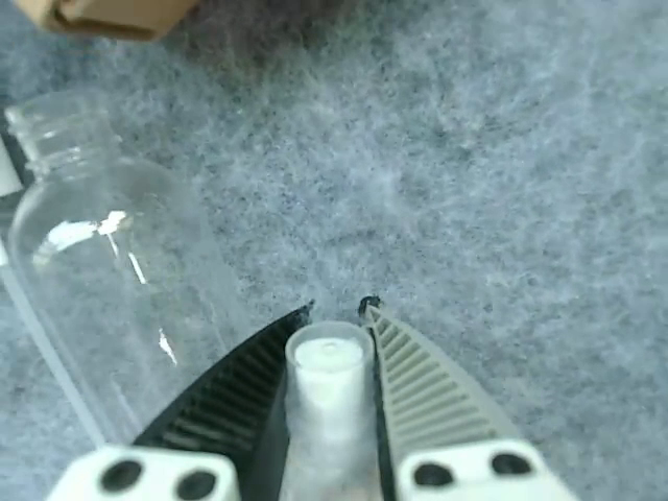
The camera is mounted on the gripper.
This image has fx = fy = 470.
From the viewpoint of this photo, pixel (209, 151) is 12.2 cm away.
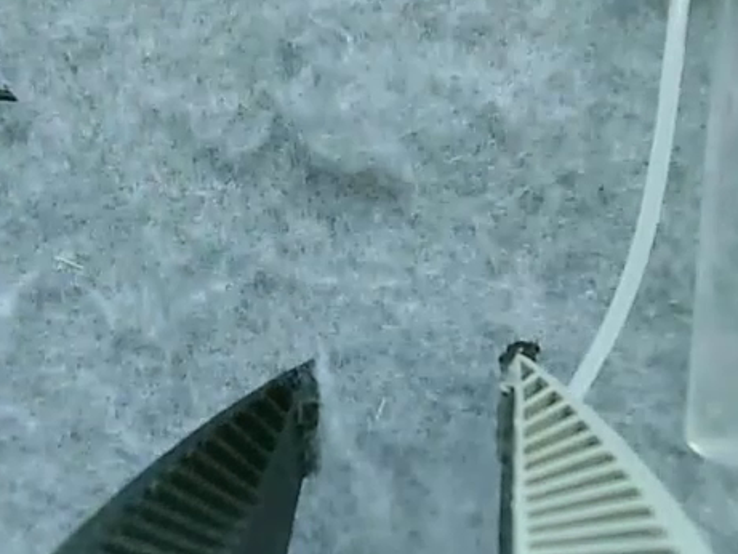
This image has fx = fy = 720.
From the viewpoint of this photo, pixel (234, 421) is 11.2 cm away.
